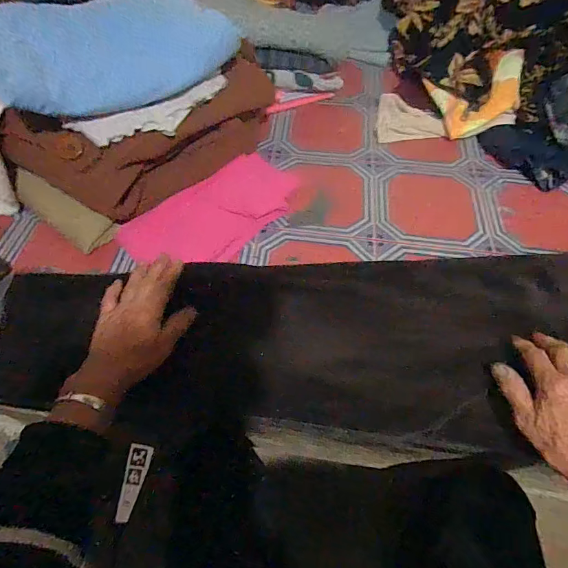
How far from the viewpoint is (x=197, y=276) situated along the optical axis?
46.3cm

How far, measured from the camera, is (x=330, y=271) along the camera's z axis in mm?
529

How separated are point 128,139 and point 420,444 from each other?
539 mm

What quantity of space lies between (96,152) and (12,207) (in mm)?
187

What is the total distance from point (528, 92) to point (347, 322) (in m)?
0.497

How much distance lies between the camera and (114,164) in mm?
461

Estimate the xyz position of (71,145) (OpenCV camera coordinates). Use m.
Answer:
(-0.250, -0.163, 0.443)

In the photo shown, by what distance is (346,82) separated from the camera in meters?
0.766

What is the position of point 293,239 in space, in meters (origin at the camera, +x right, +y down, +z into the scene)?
(0.013, -0.063, 0.545)

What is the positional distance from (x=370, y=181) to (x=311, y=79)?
250 millimetres

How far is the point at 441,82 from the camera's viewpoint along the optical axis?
0.711 metres

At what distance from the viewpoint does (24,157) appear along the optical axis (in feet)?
1.634

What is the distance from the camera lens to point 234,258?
1.704ft

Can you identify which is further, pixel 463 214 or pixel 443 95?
pixel 443 95

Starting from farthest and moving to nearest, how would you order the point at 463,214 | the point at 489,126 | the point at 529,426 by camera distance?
the point at 489,126, the point at 463,214, the point at 529,426

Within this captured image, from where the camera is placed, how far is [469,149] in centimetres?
67.5

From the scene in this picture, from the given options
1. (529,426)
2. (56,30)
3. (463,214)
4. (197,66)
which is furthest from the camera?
(463,214)

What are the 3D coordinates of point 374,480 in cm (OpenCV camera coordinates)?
(12.0, 26.1, 52.3)

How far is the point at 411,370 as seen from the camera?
540mm

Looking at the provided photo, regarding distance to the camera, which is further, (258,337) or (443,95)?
(443,95)

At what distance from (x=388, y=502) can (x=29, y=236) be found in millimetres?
606

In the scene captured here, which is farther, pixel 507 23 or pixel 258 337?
pixel 507 23

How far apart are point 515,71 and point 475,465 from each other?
63.1 centimetres
